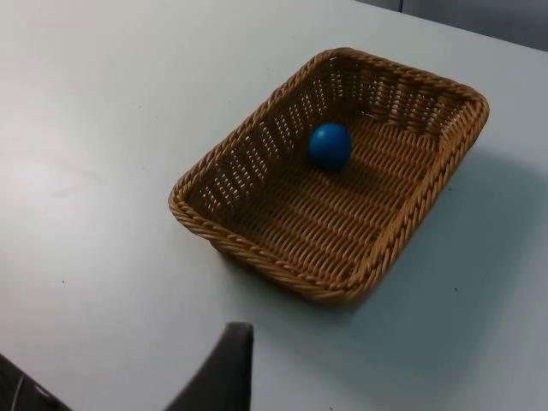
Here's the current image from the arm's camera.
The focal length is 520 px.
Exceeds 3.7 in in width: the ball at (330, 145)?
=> no
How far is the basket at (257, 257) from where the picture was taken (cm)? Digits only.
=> 41.2
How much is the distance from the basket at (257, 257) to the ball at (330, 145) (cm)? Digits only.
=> 15.5
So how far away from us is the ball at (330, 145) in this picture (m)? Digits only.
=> 0.506
